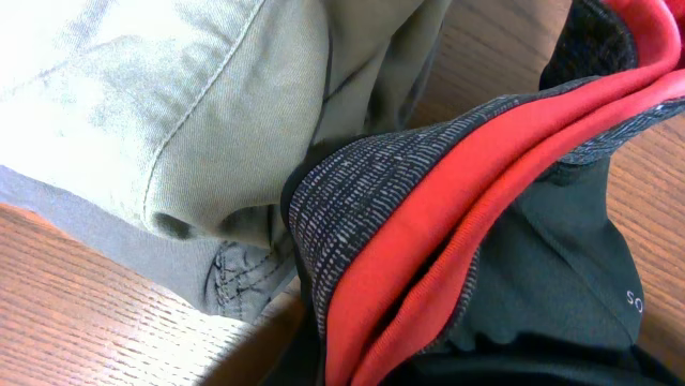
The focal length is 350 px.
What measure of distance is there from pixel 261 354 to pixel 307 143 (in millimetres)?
126

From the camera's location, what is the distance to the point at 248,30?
3.98 inches

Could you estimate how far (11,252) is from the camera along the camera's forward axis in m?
0.16

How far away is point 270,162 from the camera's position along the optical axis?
98 mm

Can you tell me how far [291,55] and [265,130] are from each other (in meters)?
0.02

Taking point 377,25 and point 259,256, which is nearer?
point 377,25

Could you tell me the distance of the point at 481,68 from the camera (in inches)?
7.72

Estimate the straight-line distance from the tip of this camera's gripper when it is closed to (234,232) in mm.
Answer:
42

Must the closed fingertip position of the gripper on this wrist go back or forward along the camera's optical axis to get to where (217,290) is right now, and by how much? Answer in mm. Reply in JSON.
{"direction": "forward", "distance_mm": 48}

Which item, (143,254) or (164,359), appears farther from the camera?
(164,359)

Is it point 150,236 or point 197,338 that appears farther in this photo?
point 197,338

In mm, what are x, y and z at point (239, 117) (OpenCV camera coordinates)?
(-30, -21, 97)

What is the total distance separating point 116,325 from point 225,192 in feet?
0.41

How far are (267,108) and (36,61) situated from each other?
0.234 ft

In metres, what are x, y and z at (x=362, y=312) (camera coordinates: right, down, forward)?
(0.003, 0.022, 0.066)

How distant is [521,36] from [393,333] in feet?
0.67

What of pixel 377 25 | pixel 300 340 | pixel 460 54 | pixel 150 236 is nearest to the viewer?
pixel 300 340

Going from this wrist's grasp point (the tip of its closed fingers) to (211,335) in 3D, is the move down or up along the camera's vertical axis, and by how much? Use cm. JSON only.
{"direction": "down", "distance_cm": 3.7}

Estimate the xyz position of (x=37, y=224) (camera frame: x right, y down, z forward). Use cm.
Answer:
(-14.5, 1.5, 16.2)

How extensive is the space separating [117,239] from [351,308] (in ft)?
0.37

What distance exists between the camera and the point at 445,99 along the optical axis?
0.632 feet

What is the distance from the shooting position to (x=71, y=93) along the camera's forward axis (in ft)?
0.32

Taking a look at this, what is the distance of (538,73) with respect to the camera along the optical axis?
0.20 meters

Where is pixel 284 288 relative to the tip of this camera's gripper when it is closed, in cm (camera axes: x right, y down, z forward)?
(-2.8, 1.1, 6.8)

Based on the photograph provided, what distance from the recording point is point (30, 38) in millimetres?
103

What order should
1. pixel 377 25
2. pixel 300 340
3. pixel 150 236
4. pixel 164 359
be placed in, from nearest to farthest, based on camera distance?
pixel 300 340 < pixel 377 25 < pixel 150 236 < pixel 164 359

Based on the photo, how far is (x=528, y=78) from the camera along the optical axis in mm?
200
